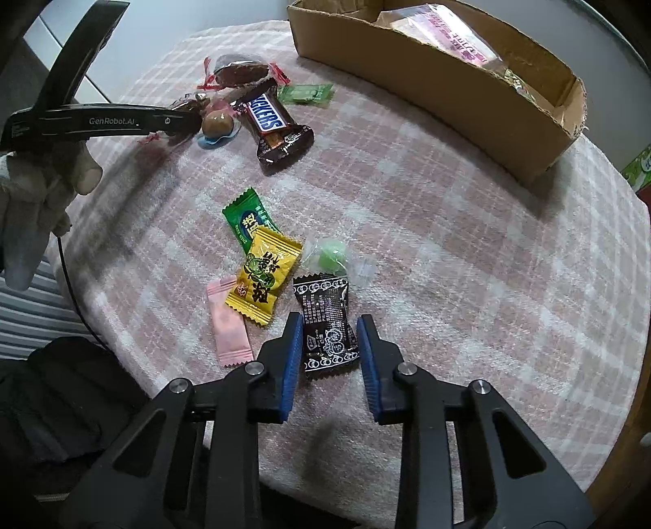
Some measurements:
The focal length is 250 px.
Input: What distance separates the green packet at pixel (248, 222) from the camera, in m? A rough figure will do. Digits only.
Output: 0.14
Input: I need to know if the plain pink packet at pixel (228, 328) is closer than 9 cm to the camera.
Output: no
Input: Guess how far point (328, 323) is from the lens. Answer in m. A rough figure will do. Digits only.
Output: 0.12
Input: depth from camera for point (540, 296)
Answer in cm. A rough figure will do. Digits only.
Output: 12
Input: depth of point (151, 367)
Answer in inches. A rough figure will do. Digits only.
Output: 5
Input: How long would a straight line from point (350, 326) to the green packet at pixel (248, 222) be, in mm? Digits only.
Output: 81
